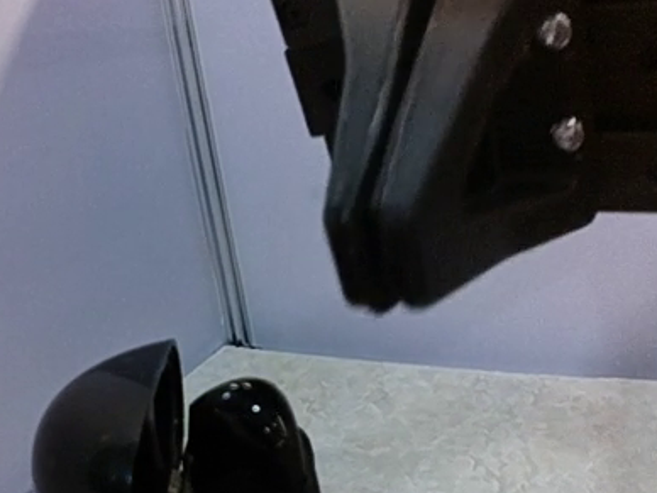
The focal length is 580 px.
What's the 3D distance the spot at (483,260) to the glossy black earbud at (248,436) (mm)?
44 mm
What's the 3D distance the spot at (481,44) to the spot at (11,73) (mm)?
651 mm
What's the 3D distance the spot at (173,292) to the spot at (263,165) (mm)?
236 mm
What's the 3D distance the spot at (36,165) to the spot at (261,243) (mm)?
392 mm
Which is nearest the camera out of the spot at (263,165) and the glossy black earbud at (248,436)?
the glossy black earbud at (248,436)
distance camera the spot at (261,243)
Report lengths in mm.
914 mm
